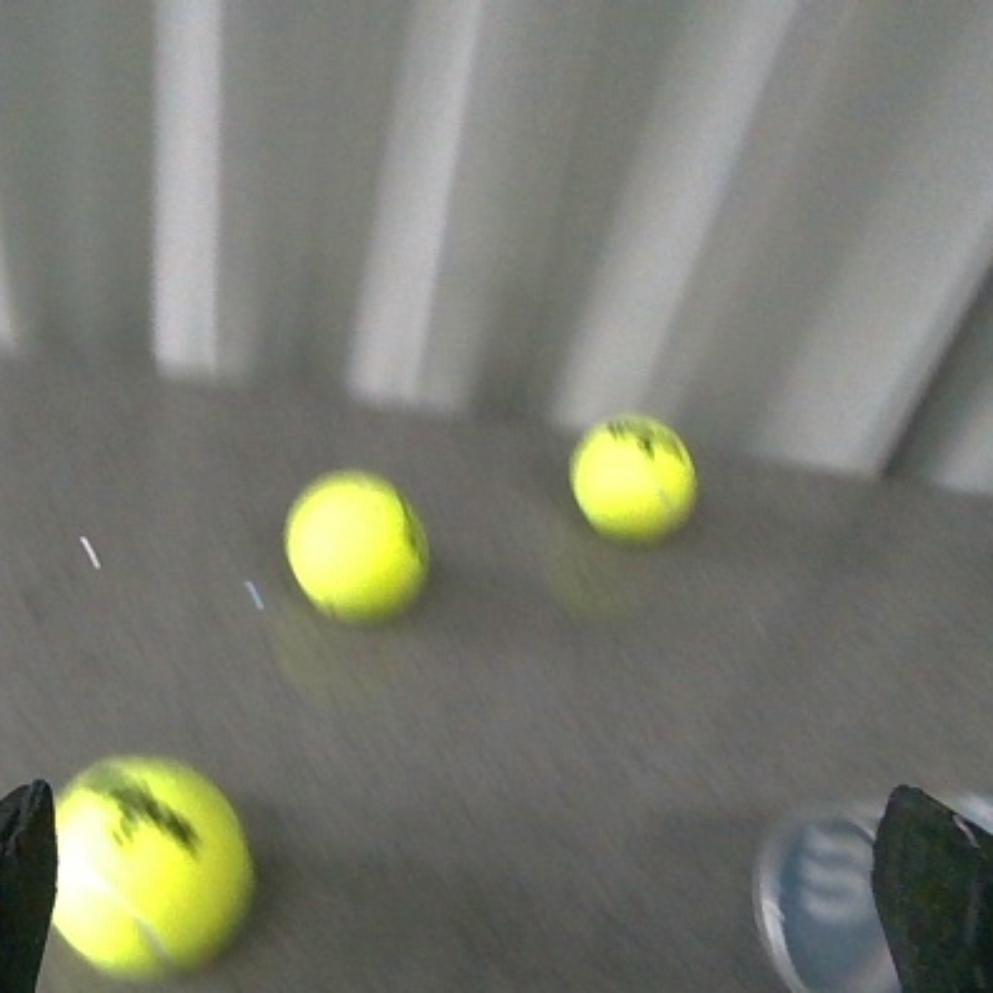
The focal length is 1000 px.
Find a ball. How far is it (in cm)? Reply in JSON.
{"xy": [156, 871], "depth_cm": 30.5}
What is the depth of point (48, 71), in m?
0.567
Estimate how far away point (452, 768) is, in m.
0.435
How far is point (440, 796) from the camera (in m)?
0.423
